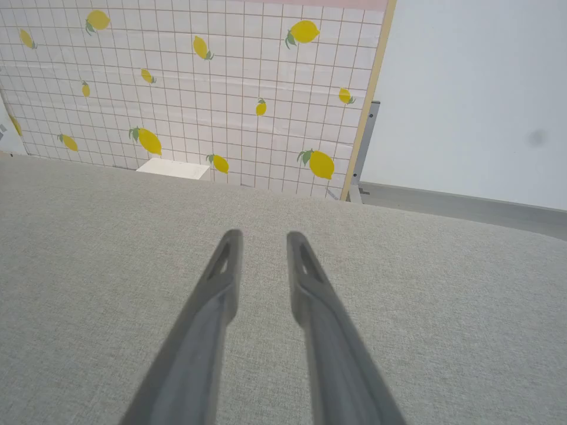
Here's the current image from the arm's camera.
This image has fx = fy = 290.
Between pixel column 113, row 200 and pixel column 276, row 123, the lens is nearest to pixel column 113, row 200.
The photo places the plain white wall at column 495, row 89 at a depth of 924 millimeters.
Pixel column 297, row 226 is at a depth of 371 millimeters.
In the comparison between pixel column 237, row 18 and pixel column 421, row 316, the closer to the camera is pixel column 421, row 316.
